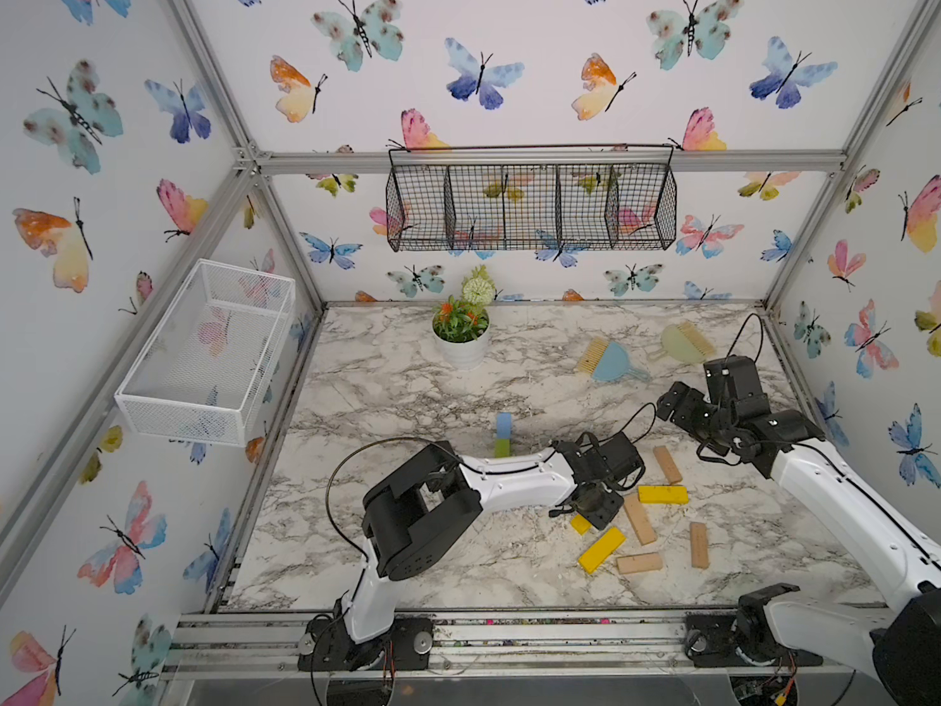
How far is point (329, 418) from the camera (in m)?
1.023
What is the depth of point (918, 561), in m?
0.429
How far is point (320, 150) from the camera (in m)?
0.959
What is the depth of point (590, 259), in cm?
118.1
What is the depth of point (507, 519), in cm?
88.6
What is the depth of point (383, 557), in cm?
49.2
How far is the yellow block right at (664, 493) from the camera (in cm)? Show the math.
Edges: (639, 493), (689, 493)
Actual size ≈ 9.5 cm
Size in pixels = 689 - 639 = 50 px
Focal length ≈ 480 px
Distance = focal length * actual size / size in pixels = 480 * 9.5 / 50 = 91.2 cm
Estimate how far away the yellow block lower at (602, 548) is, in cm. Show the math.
Edges: (584, 566), (620, 530)
Actual size ≈ 9.1 cm
Size in pixels = sqrt((620 - 584)^2 + (566 - 530)^2) = 51 px
Distance = focal length * actual size / size in pixels = 480 * 9.1 / 51 = 85.6 cm
